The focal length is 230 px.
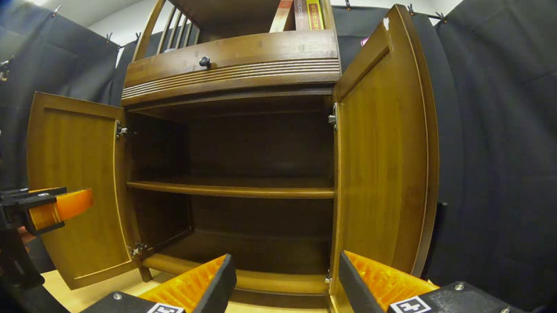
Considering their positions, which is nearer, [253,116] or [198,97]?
[198,97]

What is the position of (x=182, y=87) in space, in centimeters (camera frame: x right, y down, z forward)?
(-22.5, -18.1, 46.5)

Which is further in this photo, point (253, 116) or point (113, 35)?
point (113, 35)

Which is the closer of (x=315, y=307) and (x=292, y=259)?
(x=315, y=307)

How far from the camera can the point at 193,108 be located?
56.0 cm

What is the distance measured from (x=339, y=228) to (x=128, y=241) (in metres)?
0.585

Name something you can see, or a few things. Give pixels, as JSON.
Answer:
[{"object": "curtains", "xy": [519, 141]}]

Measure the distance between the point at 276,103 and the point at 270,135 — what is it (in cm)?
26.9

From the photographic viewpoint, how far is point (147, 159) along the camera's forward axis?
630 mm

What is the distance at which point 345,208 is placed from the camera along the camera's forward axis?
0.362 meters

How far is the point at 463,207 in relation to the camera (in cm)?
74.9

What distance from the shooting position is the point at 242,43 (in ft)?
1.473

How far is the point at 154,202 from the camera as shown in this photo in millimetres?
654

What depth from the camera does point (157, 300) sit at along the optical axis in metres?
0.076

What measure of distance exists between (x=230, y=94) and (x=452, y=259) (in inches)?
49.03

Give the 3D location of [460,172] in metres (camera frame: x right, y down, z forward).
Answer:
(0.826, 0.089, 0.764)

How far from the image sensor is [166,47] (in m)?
0.721

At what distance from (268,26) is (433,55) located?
2.718 ft
